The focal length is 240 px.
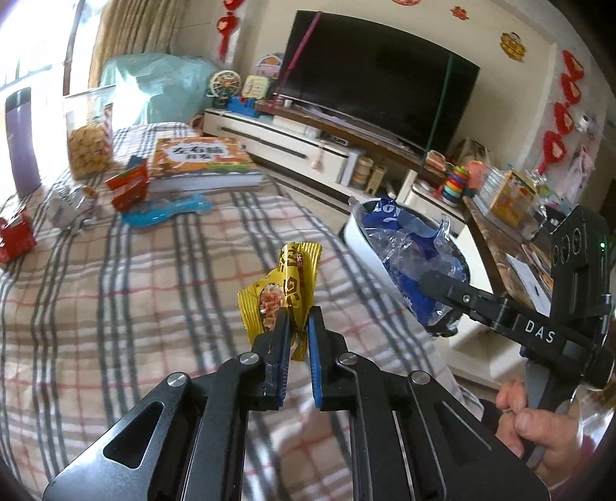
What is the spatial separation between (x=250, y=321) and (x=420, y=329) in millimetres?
173

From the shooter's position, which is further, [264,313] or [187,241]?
[187,241]

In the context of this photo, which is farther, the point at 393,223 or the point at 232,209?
the point at 232,209

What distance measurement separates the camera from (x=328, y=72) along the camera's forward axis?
3.879 feet

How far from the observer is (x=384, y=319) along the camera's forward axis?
8.26 inches

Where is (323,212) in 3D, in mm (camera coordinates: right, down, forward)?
(157, -236, 1330)

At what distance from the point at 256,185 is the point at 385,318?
0.795ft

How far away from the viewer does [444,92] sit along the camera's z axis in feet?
2.979

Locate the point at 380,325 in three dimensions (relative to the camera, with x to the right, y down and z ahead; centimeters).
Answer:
(7.8, 6.6, 20.3)

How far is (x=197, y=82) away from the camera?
52.76 inches

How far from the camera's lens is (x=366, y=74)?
1.091m

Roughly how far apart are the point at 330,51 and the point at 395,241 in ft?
5.144

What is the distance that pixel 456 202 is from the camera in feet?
3.605

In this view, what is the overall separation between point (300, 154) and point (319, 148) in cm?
13.6

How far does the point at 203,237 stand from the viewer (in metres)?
0.228

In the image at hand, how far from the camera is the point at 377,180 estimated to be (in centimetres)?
133.1

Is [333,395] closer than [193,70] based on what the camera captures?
Yes

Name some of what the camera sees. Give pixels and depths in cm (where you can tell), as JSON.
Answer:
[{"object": "picture book", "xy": [200, 162], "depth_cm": 31.5}, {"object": "biscuit jar", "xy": [89, 134]}, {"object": "plaid-covered table", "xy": [154, 292], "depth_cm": 17.1}]
